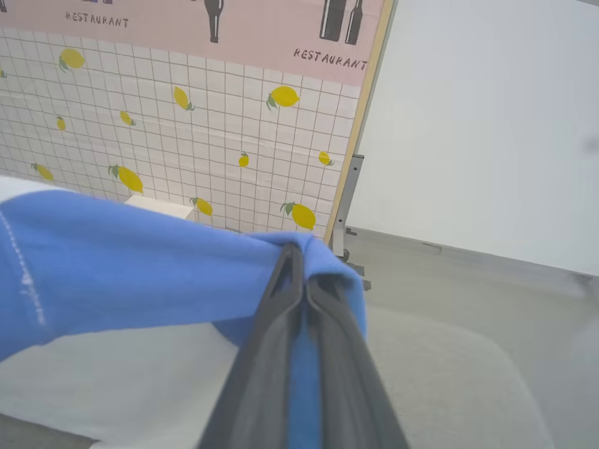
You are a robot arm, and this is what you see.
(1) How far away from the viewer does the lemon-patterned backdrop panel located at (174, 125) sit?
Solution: 87.5 cm.
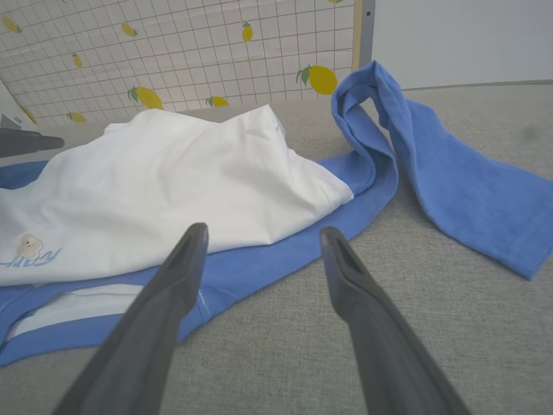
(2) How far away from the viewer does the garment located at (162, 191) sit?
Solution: 24.4 cm.
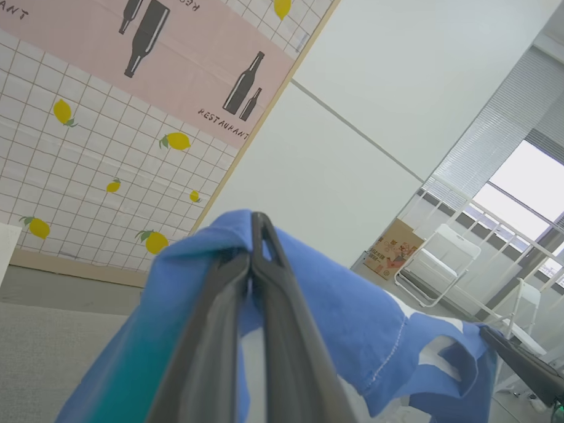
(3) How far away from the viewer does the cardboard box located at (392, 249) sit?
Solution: 278.8 cm.
